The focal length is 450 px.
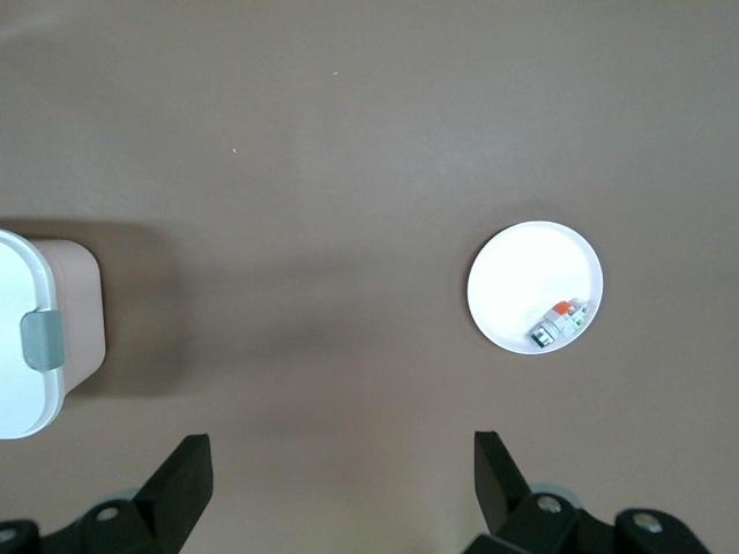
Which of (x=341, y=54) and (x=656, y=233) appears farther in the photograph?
(x=656, y=233)

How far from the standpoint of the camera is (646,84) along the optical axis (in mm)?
578

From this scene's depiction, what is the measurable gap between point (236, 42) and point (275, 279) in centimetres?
31.4

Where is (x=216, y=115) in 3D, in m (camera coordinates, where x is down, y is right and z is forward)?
(-0.215, -0.206, 0.587)

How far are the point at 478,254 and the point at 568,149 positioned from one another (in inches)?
7.18

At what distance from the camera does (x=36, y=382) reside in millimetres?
486

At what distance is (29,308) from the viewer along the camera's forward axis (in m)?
0.472

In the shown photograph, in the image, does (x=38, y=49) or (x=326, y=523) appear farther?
(x=326, y=523)

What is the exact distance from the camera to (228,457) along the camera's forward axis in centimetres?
67.0

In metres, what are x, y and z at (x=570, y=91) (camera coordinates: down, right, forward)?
(-0.245, 0.260, 0.581)

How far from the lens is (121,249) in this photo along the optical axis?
0.617 m

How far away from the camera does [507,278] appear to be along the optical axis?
2.026 feet

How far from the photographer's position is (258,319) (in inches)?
24.93

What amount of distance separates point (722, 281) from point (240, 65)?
0.721m

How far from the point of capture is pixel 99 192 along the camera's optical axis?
60.4cm

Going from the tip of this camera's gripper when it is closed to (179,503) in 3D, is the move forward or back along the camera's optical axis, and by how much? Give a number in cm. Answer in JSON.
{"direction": "back", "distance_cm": 3.9}

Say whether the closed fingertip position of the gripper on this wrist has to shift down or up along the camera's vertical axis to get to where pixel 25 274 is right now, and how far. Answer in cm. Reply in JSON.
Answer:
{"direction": "up", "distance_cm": 6.5}

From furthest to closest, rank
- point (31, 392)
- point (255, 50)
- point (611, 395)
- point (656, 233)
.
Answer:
point (611, 395)
point (656, 233)
point (255, 50)
point (31, 392)

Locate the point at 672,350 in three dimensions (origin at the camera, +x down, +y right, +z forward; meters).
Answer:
(0.103, 0.434, 0.639)

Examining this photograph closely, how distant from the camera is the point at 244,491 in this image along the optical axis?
0.680m

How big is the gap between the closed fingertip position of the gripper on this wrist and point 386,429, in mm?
524

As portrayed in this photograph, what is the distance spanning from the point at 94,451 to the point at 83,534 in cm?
70.6

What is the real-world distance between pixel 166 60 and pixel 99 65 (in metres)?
0.088

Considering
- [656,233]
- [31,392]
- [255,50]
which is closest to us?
[31,392]

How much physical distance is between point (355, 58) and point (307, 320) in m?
0.356

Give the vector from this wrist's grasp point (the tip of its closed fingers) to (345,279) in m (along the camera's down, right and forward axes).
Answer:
(-0.058, -0.026, 0.460)

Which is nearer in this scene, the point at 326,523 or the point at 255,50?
the point at 255,50
